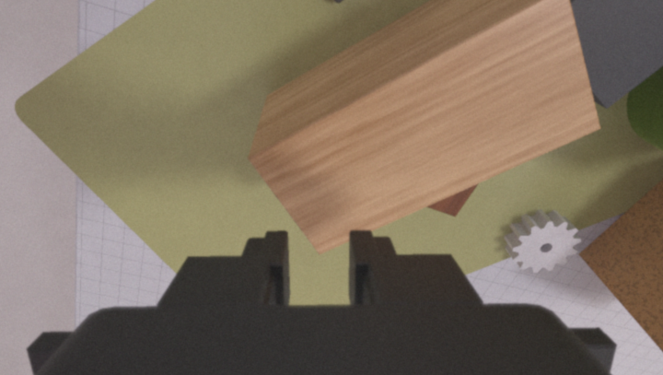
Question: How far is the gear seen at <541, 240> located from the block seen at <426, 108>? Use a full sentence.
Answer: The gear seen at <541, 240> and the block seen at <426, 108> sit about 0.153 meters from each other.

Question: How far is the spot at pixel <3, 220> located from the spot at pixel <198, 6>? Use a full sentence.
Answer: The spot at pixel <3, 220> and the spot at pixel <198, 6> sit about 1.560 meters from each other.

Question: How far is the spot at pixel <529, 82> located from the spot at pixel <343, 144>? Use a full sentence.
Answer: The spot at pixel <529, 82> and the spot at pixel <343, 144> sit about 0.063 meters from each other.

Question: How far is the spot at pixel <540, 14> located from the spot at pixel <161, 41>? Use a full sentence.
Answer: The spot at pixel <540, 14> and the spot at pixel <161, 41> sit about 0.158 meters from each other.

